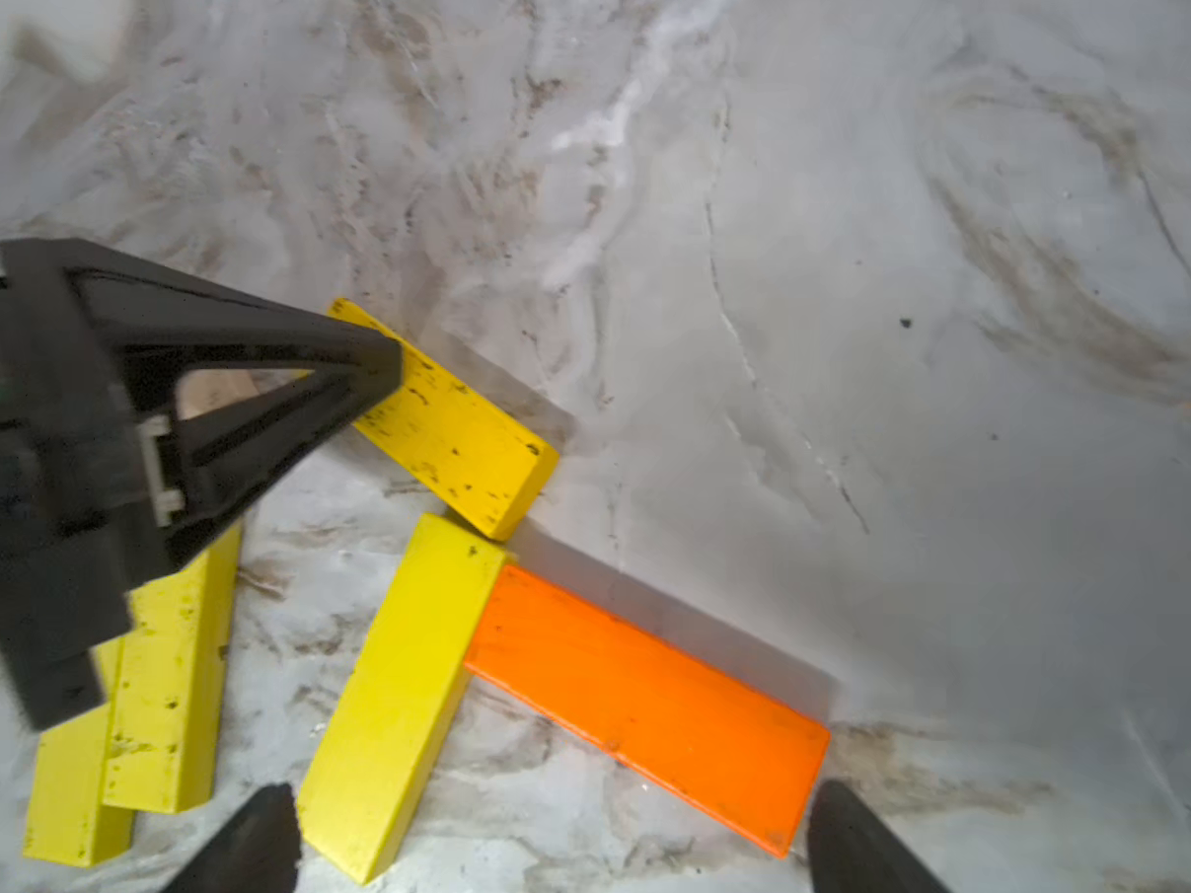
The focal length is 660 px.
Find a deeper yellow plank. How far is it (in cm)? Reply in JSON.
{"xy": [163, 737], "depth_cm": 20.3}
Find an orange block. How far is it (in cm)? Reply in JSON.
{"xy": [649, 705], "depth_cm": 16.5}
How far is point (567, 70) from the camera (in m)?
0.228
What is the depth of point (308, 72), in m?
0.263
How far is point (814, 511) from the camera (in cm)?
17.6
